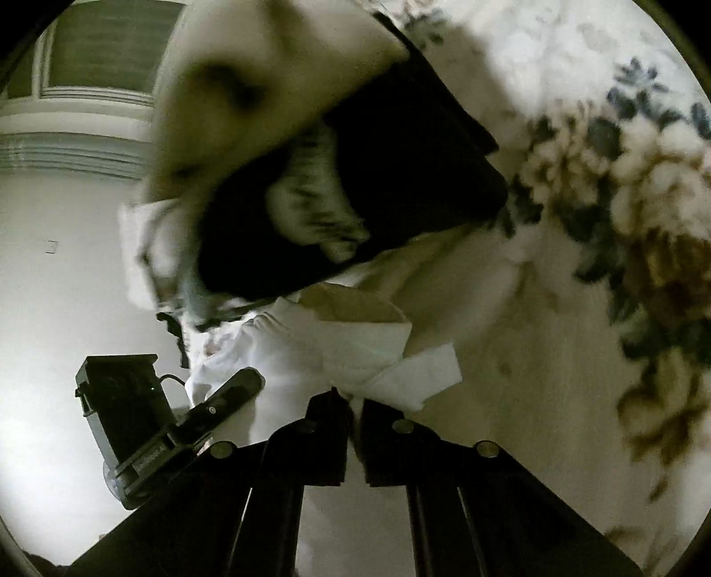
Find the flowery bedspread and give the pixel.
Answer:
[622, 222]

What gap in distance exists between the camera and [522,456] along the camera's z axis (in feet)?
0.389

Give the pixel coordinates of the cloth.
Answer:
(355, 355)
